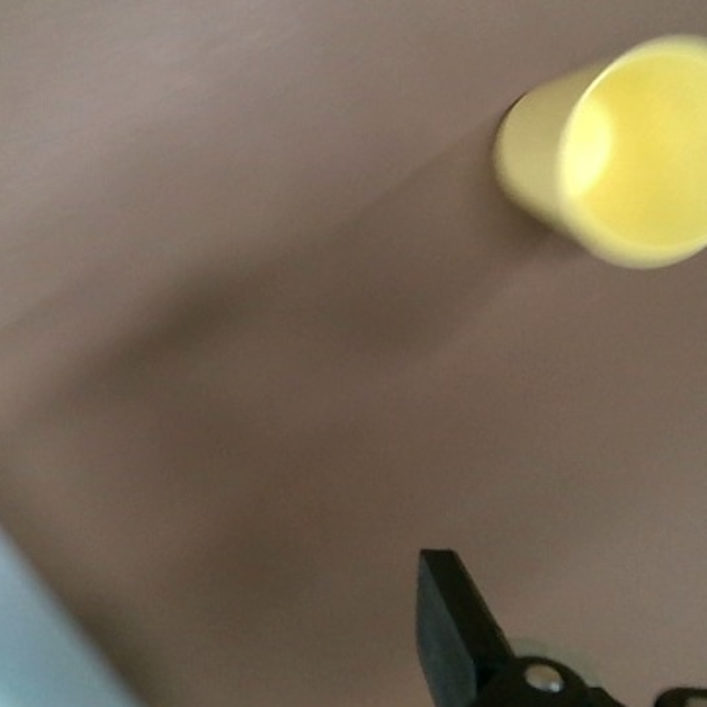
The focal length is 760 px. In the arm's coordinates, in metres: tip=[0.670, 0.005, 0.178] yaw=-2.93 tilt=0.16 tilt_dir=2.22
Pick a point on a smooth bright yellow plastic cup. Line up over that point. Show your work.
Smooth bright yellow plastic cup: at (635, 150)
Spot straight below the gripper: (193, 312)
Error right in the picture ≈ 0.202 m
Error up in the picture ≈ 0.071 m
Picture right, in the arm's axes = (cos(yaw), sin(yaw)) = (cos(-2.93), sin(-2.93)) = (-0.978, -0.210)
Picture up, in the arm's axes = (-sin(yaw), cos(yaw)) = (0.210, -0.978)
Move = error right × picture right + error up × picture up = 0.202 × (-0.978, -0.210) + 0.071 × (0.210, -0.978) = (-0.183, -0.112) m
New position = tip + move = (0.670, 0.005) + (-0.183, -0.112) = (0.487, -0.107) m
Length of the move = √((-0.183)² + (-0.112)²) = 0.215 m
Lined up before moving (within 0.02 m)? 0.215 ≥ 0.02, so no
